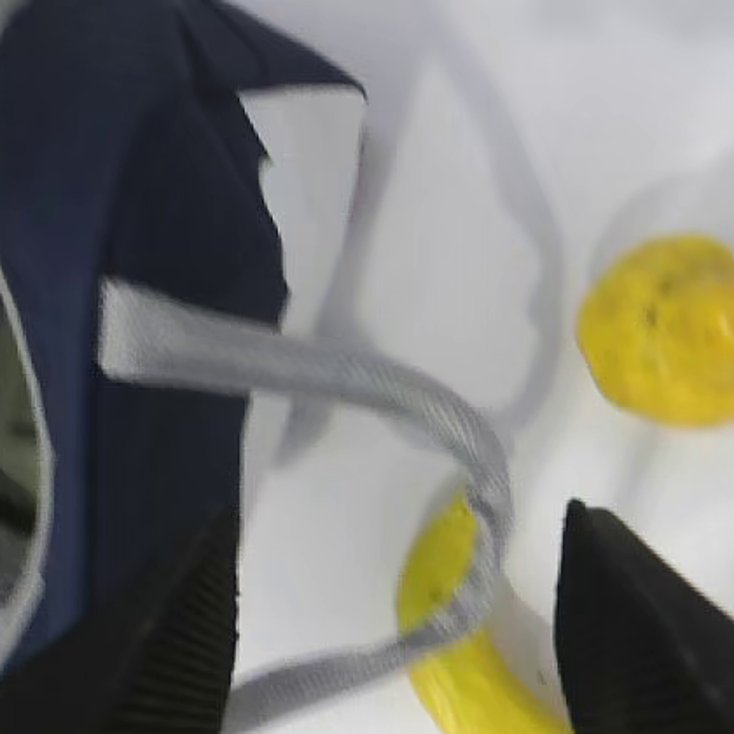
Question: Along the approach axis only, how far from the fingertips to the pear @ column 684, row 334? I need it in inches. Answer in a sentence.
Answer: Along the gripper's pointing direction, the pear @ column 684, row 334 lies ahead of the fingertips by 6.0in.

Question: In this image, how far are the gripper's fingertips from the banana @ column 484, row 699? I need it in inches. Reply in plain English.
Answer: Straight-line range from the fingertips to the banana @ column 484, row 699: 8.3in.

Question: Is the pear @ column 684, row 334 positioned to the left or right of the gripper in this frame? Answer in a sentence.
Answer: Measured against the claw, the pear @ column 684, row 334 lies right.

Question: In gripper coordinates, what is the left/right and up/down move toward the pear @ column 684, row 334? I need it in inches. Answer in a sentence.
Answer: To line the gripper up with the pear @ column 684, row 334 in its own frame, it should move 3.8in right and 1.0in down.

